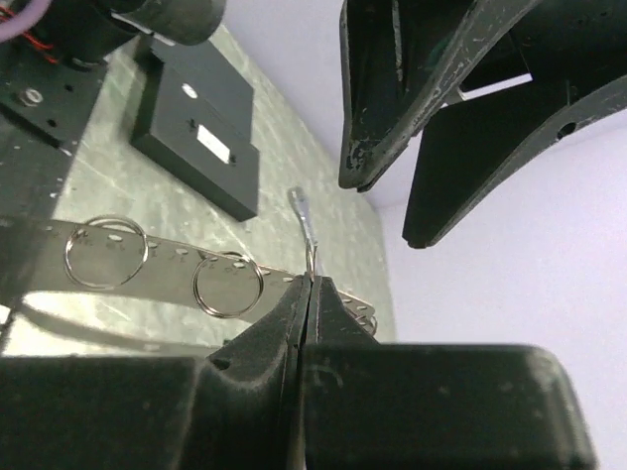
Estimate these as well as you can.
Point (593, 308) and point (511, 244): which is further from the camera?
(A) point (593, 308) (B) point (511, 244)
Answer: (B) point (511, 244)
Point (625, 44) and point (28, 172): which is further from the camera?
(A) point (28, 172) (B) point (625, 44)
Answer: (A) point (28, 172)
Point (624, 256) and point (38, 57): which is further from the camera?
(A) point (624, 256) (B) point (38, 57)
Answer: (A) point (624, 256)
